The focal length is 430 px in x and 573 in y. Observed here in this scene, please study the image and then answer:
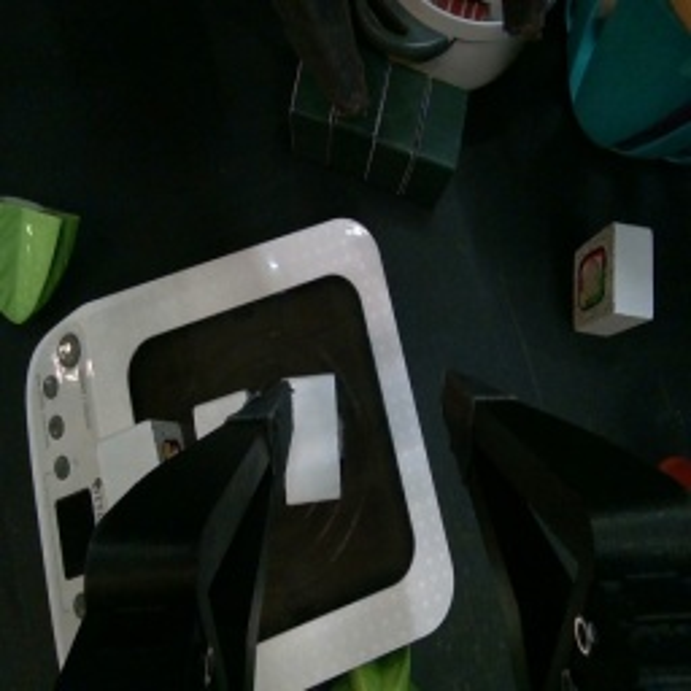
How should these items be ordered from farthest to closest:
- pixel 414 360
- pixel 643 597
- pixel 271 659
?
pixel 414 360 > pixel 271 659 > pixel 643 597

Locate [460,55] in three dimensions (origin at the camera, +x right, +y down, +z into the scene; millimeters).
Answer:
(59, -112, 215)

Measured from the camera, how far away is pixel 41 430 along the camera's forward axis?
0.657ft

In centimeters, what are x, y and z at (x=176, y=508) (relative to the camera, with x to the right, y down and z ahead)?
(-3.1, 2.2, 7.7)

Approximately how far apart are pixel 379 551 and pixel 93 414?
143 mm

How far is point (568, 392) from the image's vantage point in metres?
0.236

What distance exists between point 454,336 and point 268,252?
10.8 cm

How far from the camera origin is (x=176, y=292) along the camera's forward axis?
0.205 metres

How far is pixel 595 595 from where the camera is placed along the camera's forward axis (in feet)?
0.232

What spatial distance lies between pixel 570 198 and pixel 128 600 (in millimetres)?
272

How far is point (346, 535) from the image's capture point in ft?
0.656

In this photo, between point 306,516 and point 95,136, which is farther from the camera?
point 95,136

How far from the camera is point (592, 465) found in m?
0.082

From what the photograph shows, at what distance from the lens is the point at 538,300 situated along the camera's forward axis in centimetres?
24.4

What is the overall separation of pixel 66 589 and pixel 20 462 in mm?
60

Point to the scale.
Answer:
(408,541)

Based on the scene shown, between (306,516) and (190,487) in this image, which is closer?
(190,487)

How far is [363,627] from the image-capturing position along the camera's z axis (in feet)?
0.625
